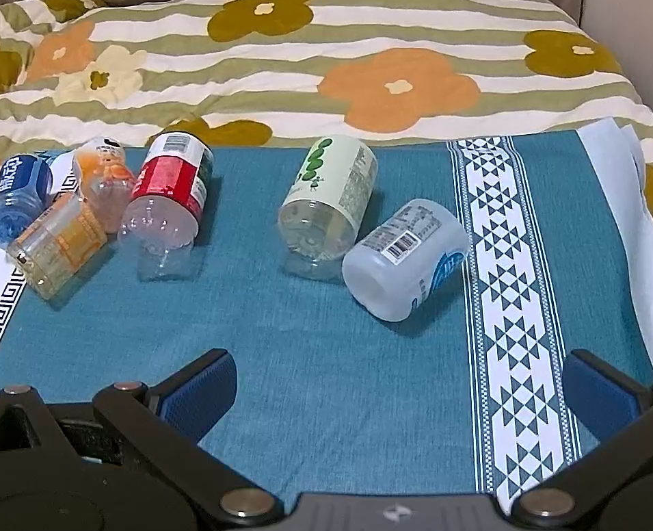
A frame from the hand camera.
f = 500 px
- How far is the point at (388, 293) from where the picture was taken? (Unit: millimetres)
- About 325 mm from the camera.
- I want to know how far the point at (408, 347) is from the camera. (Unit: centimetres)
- The camera is 34.3 cm from the point at (408, 347).
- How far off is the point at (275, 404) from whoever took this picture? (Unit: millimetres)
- That's 327 mm.
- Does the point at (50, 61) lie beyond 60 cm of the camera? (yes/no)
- yes
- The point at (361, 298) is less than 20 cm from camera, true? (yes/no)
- no
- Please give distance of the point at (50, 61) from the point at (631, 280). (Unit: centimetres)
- It comes to 135.9 cm.
